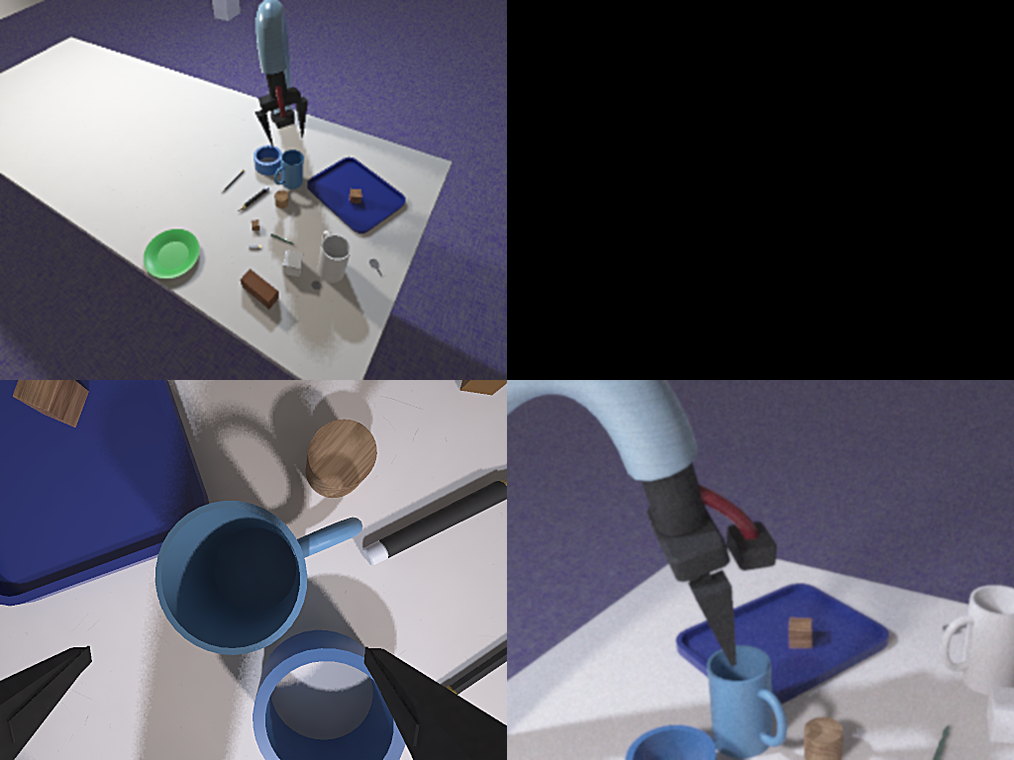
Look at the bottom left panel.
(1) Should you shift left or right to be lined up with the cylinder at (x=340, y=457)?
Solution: right
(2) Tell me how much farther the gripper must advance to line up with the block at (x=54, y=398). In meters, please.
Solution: 0.155 meters
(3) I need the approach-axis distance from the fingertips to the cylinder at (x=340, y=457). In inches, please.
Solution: 4.8 inches
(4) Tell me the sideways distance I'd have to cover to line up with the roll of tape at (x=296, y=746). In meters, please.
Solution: right by 0.037 meters
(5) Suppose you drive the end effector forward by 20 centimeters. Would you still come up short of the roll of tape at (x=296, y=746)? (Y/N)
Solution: N
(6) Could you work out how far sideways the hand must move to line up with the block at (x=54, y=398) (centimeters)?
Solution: left by 13.3 centimeters
